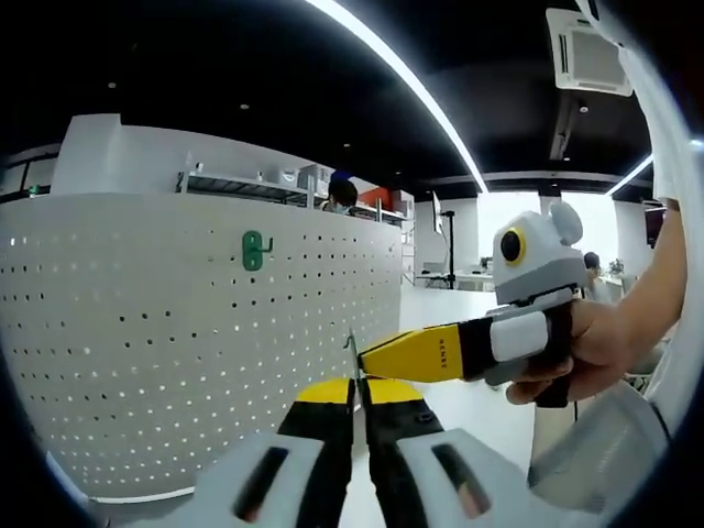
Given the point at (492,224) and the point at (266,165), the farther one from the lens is the point at (492,224).
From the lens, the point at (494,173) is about 3.94 m away.
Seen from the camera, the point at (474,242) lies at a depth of 4.83 m.
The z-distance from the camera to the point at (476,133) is 2.83 m.
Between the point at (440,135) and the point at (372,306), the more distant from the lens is the point at (440,135).
